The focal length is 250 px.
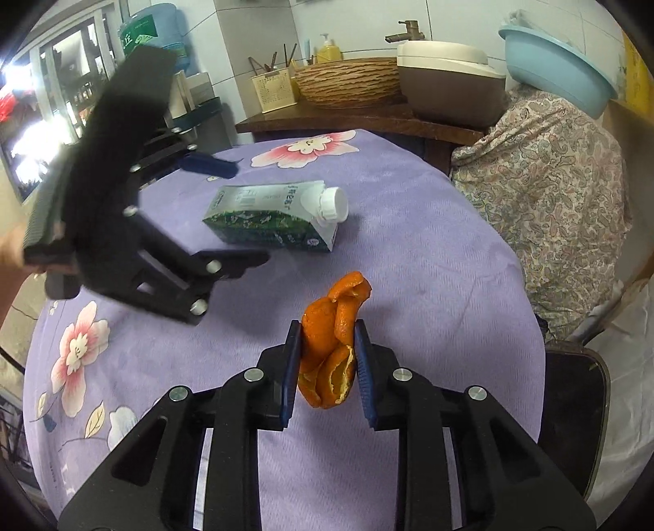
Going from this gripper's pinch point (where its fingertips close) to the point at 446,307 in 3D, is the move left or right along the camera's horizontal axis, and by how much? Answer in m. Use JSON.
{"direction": "right", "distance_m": 0.077}

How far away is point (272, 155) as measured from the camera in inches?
13.56

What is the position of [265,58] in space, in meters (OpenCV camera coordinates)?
(-0.237, -0.801, 0.710)

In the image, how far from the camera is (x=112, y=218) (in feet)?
0.28

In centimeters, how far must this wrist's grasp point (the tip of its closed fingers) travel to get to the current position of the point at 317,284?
6.8

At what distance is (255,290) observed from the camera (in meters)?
0.20

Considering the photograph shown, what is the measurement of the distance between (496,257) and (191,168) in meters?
0.25

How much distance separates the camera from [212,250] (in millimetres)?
137

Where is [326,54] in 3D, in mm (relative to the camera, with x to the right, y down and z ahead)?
(-1, -837, 743)

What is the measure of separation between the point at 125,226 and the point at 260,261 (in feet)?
0.30

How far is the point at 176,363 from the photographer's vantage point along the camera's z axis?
165 millimetres

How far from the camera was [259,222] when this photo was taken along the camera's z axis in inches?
7.87

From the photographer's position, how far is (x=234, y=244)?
0.24 meters

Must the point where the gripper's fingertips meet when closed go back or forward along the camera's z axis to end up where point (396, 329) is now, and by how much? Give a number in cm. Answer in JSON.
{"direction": "forward", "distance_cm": 2.3}

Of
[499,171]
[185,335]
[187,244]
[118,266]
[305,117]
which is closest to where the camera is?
[118,266]

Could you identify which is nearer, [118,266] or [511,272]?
[118,266]

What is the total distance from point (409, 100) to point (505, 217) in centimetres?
34.1

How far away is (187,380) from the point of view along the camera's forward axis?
15.4 cm

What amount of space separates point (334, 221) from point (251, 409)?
150 mm

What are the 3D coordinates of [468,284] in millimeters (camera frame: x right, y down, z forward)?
(98, 14, 155)

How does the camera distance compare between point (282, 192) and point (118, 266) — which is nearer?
point (118, 266)

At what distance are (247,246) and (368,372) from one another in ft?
0.62

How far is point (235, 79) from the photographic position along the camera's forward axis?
680mm

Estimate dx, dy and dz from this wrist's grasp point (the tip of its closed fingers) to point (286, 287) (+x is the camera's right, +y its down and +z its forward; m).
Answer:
(-0.033, -0.018, 0.068)

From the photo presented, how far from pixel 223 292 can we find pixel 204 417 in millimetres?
156

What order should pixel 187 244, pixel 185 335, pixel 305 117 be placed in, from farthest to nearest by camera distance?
1. pixel 305 117
2. pixel 187 244
3. pixel 185 335
